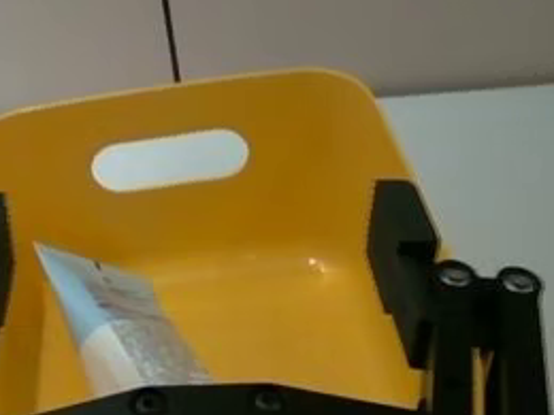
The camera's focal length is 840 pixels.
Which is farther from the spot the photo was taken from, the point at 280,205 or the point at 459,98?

The farther one is the point at 459,98.

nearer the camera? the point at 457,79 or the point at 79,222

Looks like the point at 79,222.

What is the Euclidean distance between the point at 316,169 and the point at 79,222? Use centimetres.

approx 12.7 cm

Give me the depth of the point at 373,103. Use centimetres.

About 38.5 cm from the camera.

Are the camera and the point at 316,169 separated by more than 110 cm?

no

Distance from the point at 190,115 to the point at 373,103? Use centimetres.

Just about 8.6 cm.

